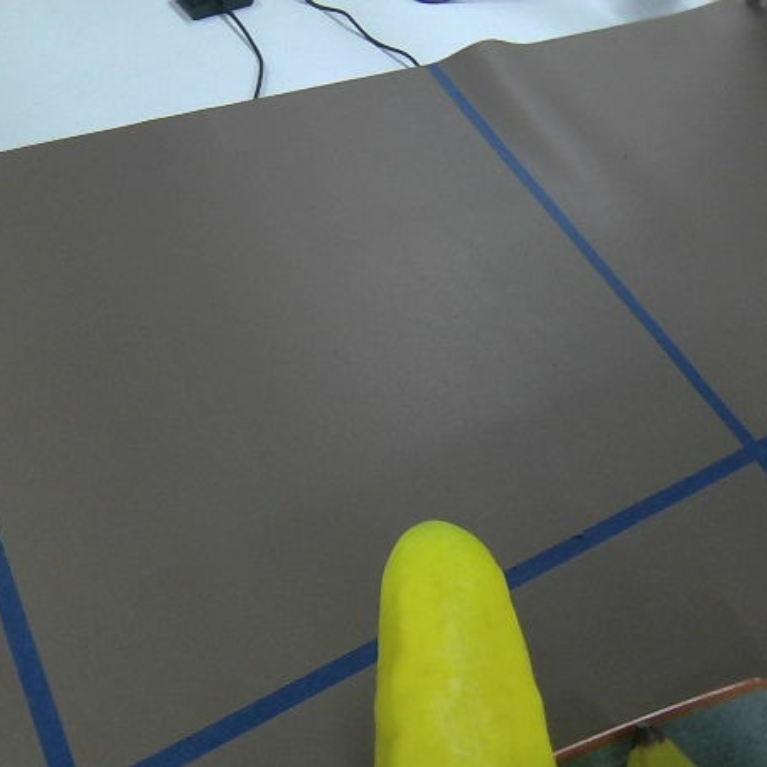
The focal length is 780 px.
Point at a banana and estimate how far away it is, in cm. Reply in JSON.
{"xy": [462, 742], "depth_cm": 15.3}
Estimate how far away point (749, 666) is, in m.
0.40
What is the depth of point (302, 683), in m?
0.37
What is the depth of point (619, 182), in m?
0.59
